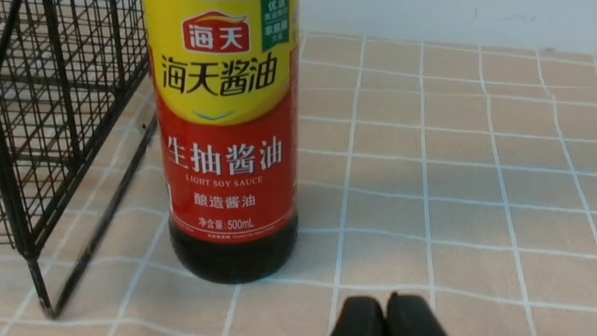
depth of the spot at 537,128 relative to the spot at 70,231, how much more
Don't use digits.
Four inches

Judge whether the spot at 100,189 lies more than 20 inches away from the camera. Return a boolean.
False

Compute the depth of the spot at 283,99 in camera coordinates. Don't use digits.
Twelve inches

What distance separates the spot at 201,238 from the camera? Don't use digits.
Fourteen inches

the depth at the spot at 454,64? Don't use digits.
Twenty-two inches

